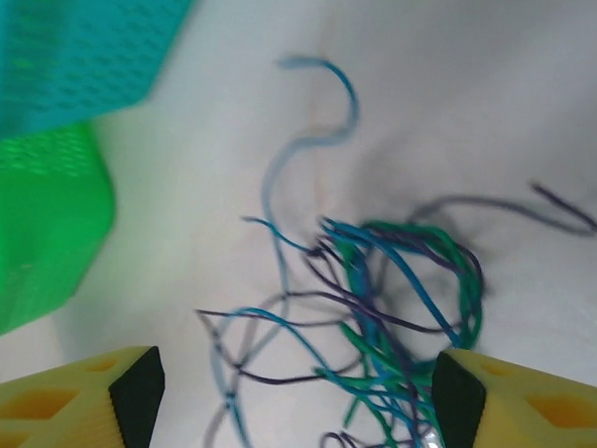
Question: Compute the norm of the vector from the spot at pixel (x=168, y=341) to the spot at pixel (x=585, y=27). Report lengths in inches. A rough figure will do. Spell it out.
Answer: Twelve inches.

Question: Compute the norm of the vector from the spot at pixel (x=352, y=408) to the spot at pixel (x=407, y=83). Report lengths in inches. A rough figure will do. Spell it out.
Answer: Six inches.

Question: Compute the norm of the vector from the spot at pixel (x=113, y=30) to the spot at pixel (x=199, y=176). Report lengths in inches. A rough figure will do. Spell it out.
Answer: Three inches.

Question: The spot at pixel (x=352, y=408) — depth (inches)? A rough figure will do. Spell it out.
Answer: Eight inches.

Question: The spot at pixel (x=585, y=27) — depth (inches)? A rough figure will do. Spell it out.
Answer: Five inches.

Question: which one is more distant the spot at pixel (x=168, y=341) or the spot at pixel (x=20, y=63)
Answer: The spot at pixel (x=168, y=341).

Question: Can you tell me whether the spot at pixel (x=113, y=30) or the spot at pixel (x=407, y=83) is closer to the camera?
Answer: The spot at pixel (x=407, y=83).

